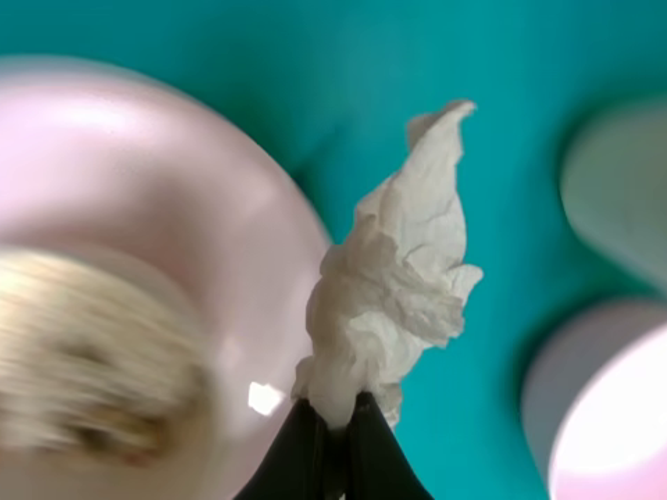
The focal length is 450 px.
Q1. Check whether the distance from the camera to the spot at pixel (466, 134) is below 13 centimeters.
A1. nope

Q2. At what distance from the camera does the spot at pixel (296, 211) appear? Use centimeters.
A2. ~16.4 centimeters

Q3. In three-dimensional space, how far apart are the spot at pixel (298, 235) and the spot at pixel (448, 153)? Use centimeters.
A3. ~8.9 centimeters

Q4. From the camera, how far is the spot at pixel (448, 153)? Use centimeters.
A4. ~8.8 centimeters

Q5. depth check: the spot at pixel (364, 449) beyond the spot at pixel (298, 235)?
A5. nope

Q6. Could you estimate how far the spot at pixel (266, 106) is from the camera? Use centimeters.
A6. ~17.2 centimeters

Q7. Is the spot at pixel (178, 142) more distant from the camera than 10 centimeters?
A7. yep

